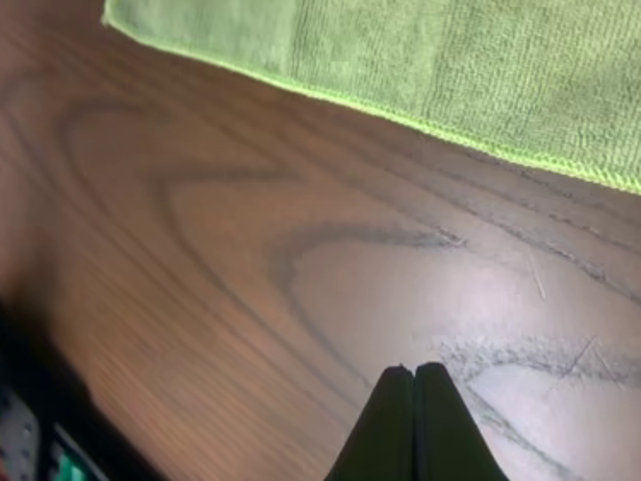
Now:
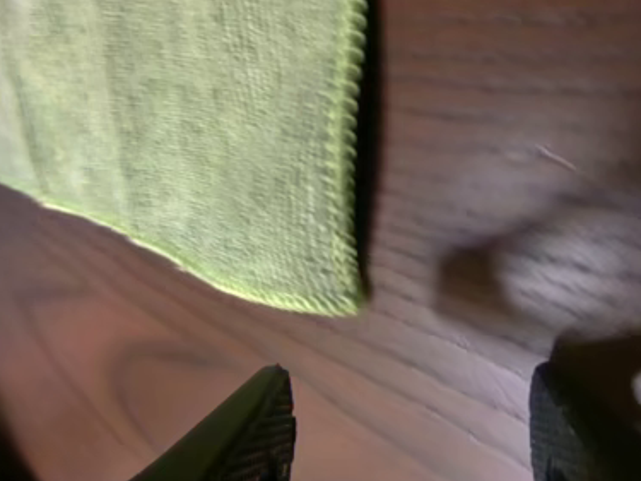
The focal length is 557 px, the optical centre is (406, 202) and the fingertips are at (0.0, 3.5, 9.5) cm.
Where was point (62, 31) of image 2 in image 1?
out of view
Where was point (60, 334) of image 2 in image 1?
[208, 215]
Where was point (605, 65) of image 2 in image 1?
out of view
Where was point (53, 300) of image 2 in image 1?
[216, 182]
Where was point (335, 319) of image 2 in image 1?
out of view
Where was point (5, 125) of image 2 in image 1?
[249, 11]
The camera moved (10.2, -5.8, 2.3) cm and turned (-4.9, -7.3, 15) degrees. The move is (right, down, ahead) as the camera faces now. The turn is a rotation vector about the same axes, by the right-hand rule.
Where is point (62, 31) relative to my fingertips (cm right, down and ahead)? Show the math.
In image 1: out of view, so can't triangulate
Estimated depth ≈ 17.3 cm
Right of the camera = (x - centre x) * depth / focal length = (62 - 406) * 17.3 / 557 = -10.7 cm
Down from the camera = (y - centre y) * depth / focal length = (31 - 202) * 17.3 / 557 = -5.3 cm
From the fingertips = (right, down, depth) - fingertips = (-10.7, -5.3, 17.3) - (0.0, 3.5, 9.5) = (-10.7, -8.8, 7.8) cm
If I closed now, would that point be between the fingertips? no
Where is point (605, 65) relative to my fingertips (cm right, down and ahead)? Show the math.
In image 1: out of view, so can't triangulate
Estimated depth ≈ 7.6 cm
Right of the camera = (x - centre x) * depth / focal length = (605 - 406) * 7.6 / 557 = 2.7 cm
Down from the camera = (y - centre y) * depth / focal length = (65 - 202) * 7.6 / 557 = -1.9 cm
From the fingertips = (right, down, depth) - fingertips = (2.7, -1.9, 7.6) - (0.0, 3.5, 9.5) = (2.7, -5.4, -1.9) cm
If I closed now, would that point be between the fingertips? no
